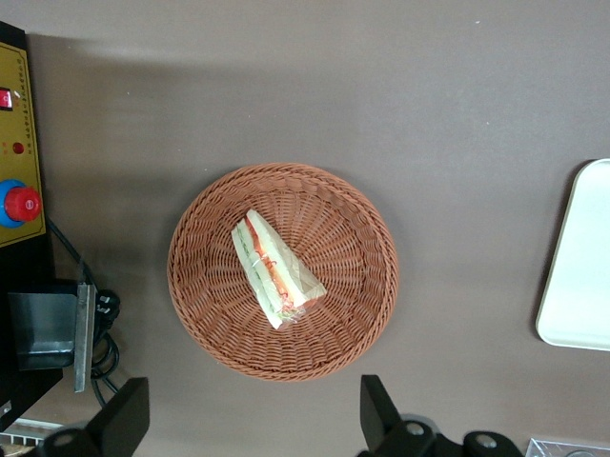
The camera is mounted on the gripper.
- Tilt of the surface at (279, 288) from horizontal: 45 deg
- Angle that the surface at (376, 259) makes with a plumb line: 26 deg
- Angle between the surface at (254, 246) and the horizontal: 49 deg
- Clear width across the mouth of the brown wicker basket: 0.27 metres
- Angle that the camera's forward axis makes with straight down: 12 deg
